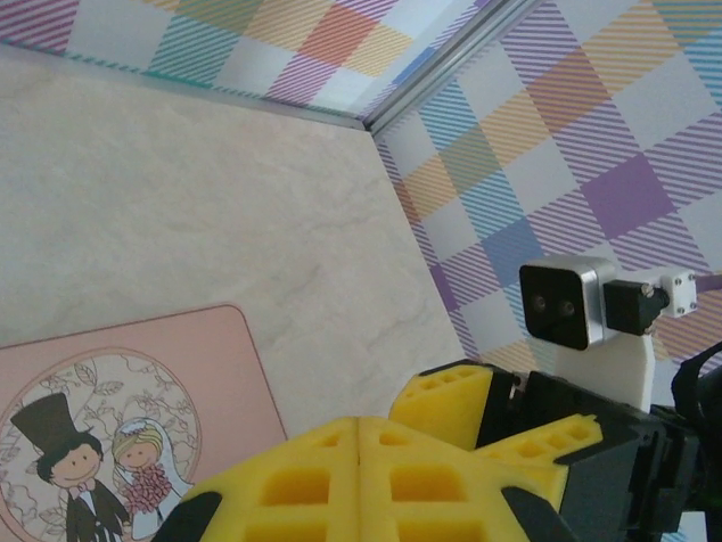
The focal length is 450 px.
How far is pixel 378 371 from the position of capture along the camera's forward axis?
57.6 cm

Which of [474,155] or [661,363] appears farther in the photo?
[474,155]

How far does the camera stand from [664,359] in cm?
59.5

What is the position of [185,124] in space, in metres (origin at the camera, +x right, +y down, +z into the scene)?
(-0.210, -0.175, 0.529)

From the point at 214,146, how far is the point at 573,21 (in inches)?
20.70

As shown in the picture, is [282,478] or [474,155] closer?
[282,478]

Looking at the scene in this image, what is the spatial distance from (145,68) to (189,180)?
16.2cm

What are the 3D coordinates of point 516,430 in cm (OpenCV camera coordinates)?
(8.2, 8.4, 23.6)

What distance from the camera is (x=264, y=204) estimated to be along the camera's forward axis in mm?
564

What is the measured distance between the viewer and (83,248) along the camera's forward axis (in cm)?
39.3

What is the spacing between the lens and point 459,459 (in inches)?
2.80

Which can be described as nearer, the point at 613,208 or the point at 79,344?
the point at 79,344

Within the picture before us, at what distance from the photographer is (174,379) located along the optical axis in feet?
1.036

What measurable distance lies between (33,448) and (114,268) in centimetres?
19.2

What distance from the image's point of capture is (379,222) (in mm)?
713

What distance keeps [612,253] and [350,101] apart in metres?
0.482

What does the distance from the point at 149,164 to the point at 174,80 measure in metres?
0.160

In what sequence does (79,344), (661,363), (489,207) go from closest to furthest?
(79,344) < (661,363) < (489,207)

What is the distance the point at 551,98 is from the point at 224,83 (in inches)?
18.54

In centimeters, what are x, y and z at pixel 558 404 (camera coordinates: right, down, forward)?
(9.6, 6.5, 21.7)

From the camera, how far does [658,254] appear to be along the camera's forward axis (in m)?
0.589

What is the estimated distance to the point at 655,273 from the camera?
20.6cm

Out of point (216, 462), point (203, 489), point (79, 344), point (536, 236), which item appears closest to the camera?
point (203, 489)
